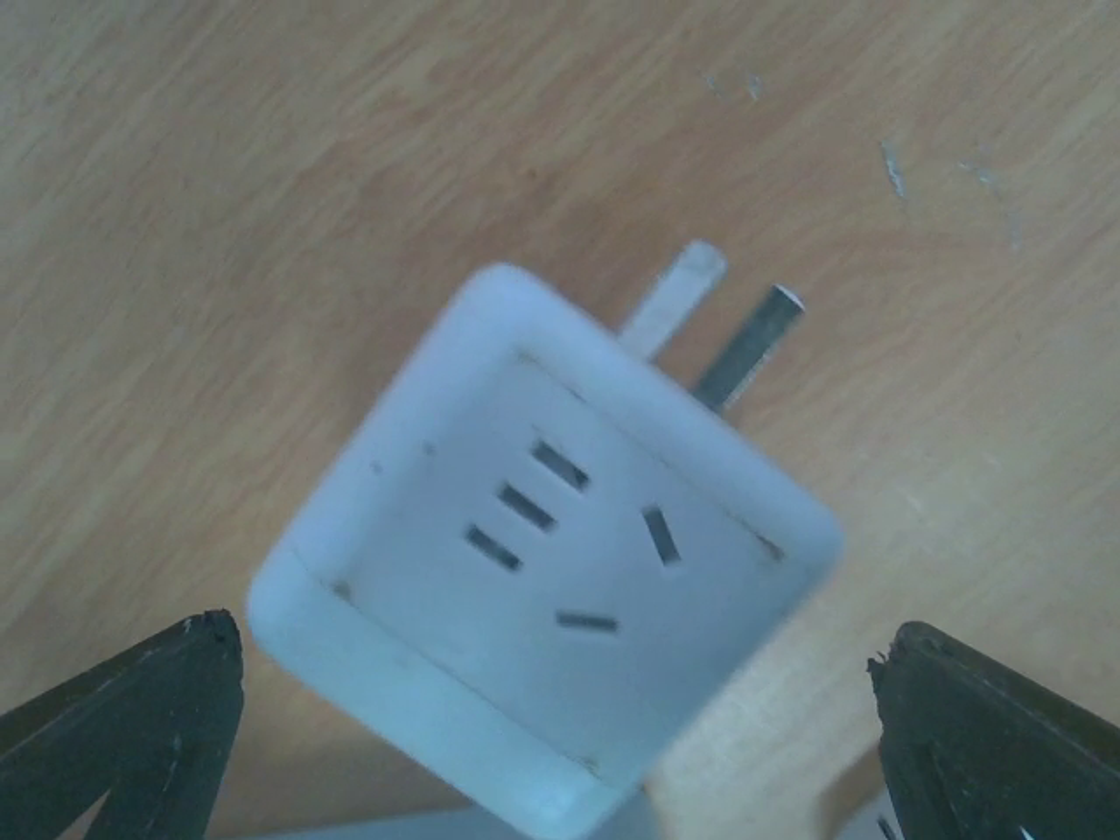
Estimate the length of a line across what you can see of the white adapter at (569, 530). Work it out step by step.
Actual size: about 5.6 cm
Edges: (407, 751), (677, 385)
Apparent size = sqrt((677 - 407)^2 + (751 - 385)^2) = 455 px
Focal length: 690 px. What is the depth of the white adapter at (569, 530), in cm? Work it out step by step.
Distance from the camera = focal length * actual size / apparent size = 690 * 5.6 / 455 = 8.5 cm
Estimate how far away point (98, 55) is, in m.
0.125
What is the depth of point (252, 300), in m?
0.132
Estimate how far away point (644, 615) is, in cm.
8.0
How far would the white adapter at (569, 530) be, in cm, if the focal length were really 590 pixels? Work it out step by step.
Distance from the camera = focal length * actual size / apparent size = 590 * 5.6 / 455 = 7.3 cm
